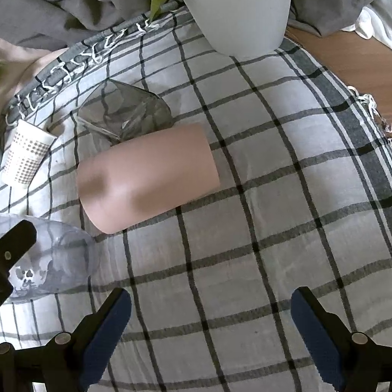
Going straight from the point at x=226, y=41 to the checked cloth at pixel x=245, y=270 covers 0.270 meters.
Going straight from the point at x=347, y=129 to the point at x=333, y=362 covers 0.217 meters.
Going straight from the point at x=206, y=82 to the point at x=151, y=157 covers 0.152 meters.
